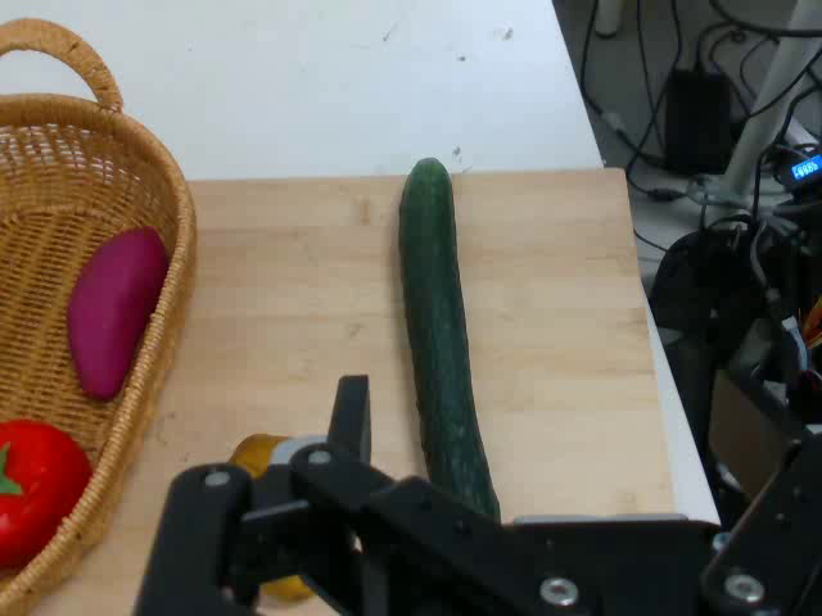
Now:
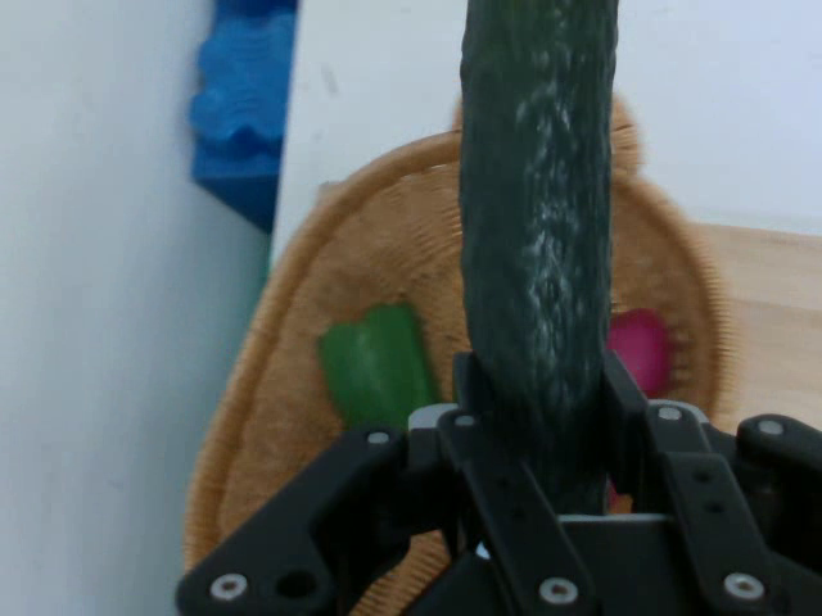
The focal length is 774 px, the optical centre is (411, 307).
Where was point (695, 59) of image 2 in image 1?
[200, 74]
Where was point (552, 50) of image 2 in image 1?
out of view
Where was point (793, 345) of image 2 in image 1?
[265, 244]
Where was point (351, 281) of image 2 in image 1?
out of view
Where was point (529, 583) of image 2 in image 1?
on the gripper
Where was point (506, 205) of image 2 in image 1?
out of view
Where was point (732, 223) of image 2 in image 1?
[226, 175]
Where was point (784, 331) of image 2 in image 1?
[259, 236]
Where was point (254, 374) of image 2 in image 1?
out of view
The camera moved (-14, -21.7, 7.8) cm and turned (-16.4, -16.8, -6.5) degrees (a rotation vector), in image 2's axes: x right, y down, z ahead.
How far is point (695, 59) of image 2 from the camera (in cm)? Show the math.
In image 1: (200, 74)
Lens distortion: small
With the camera's turn undone = (200, 74) rotated by (16.4, 16.8, 6.5) degrees = (464, -199)
Disparity in y = -199 - 59 = -258 px
Pixels from centre = -199 - 307 = -506 px
Depth = (focal length * move down - pixels from centre * move ahead) / disparity = (774 * (-21.7) - (-506) * 7.8) / (-258) = (-16795.8 - (-3946.8)) / (-258) = -12849 / (-258) = 49.8 cm
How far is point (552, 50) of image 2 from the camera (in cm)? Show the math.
In image 1: out of view, so can't triangulate
Depth: about 15.6 cm
